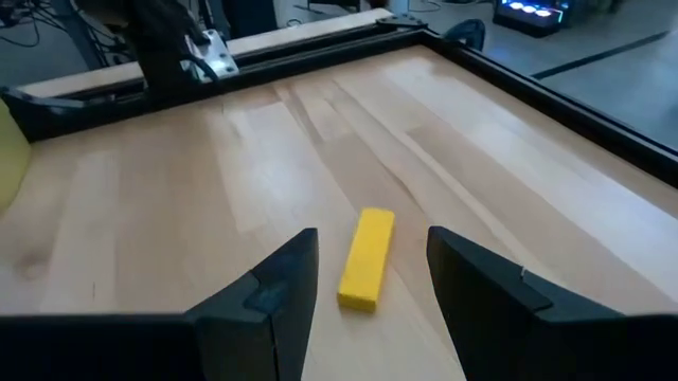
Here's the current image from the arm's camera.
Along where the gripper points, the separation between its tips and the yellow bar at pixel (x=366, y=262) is 10.4 centimetres.
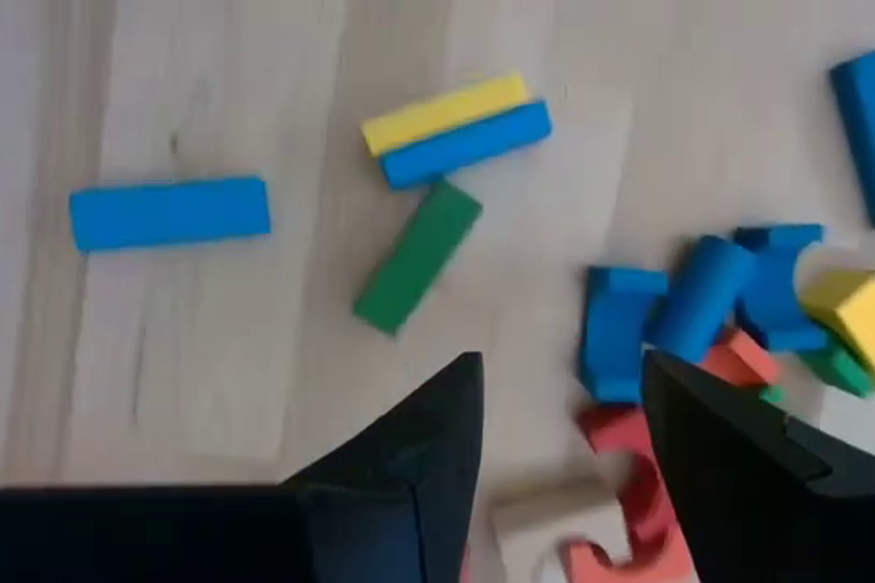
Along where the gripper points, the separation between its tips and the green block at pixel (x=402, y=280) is 12.8 centimetres.
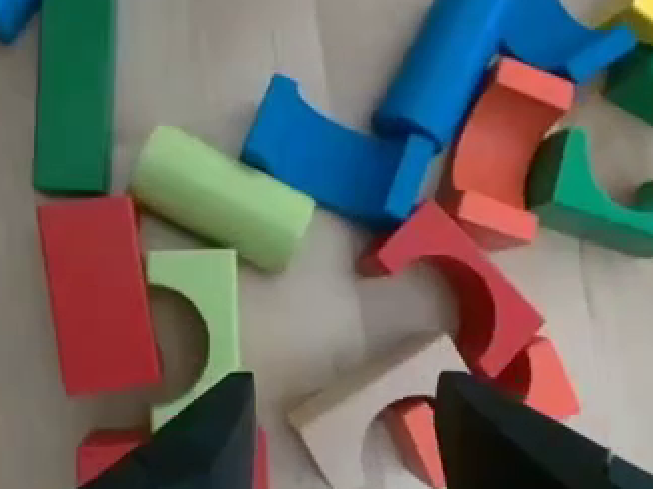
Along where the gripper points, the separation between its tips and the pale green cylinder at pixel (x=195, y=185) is 11.5 centimetres.
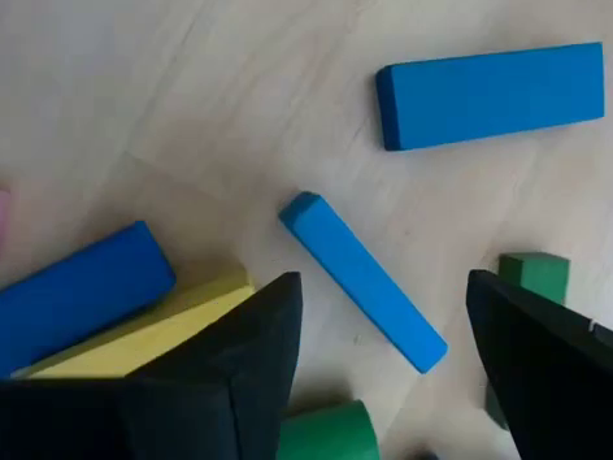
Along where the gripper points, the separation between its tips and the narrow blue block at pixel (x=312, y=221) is 3.6 centimetres.
